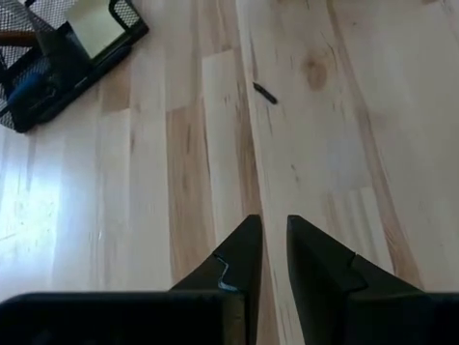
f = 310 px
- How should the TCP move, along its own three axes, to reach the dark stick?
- left 0.4 cm / up 3.4 cm / forward 20.3 cm
